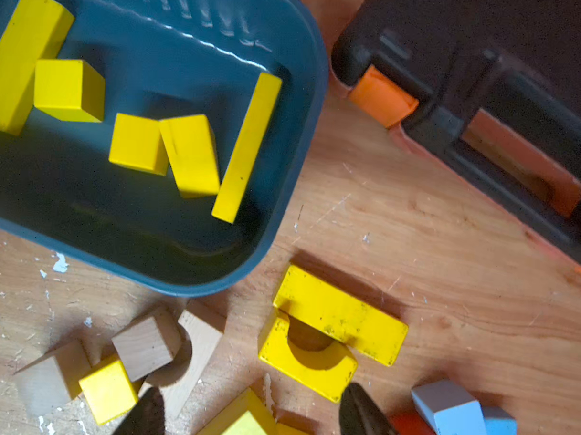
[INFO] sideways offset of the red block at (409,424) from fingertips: right by 104 millimeters
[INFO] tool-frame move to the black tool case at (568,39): right by 169 millimeters; up by 93 millimeters; forward by 137 millimeters
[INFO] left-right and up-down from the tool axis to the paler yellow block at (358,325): right by 68 millimeters; down by 69 millimeters
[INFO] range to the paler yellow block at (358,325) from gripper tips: 142 millimeters
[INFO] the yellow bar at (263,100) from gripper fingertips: 159 millimeters
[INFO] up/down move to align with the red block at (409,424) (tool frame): down by 126 millimeters
